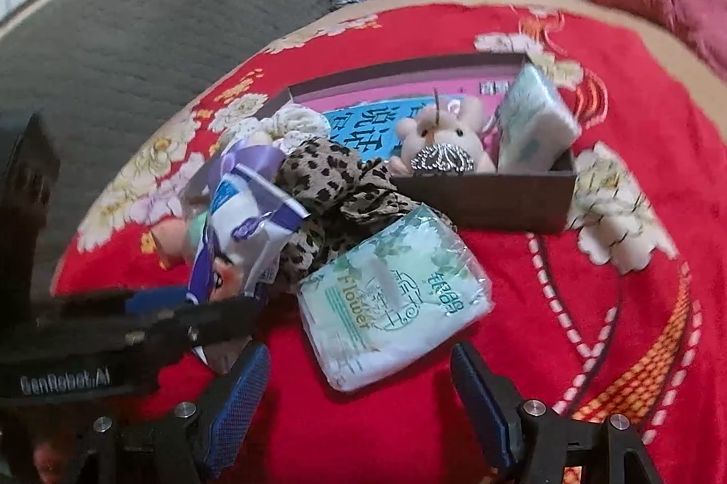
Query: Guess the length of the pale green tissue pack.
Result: End to end, the pale green tissue pack spans about 3.1 inches.
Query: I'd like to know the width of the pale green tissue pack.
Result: The span of the pale green tissue pack from edge to edge is 2.1 inches.
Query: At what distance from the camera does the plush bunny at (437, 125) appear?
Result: Measured from the camera, the plush bunny at (437, 125) is 6.0 inches away.
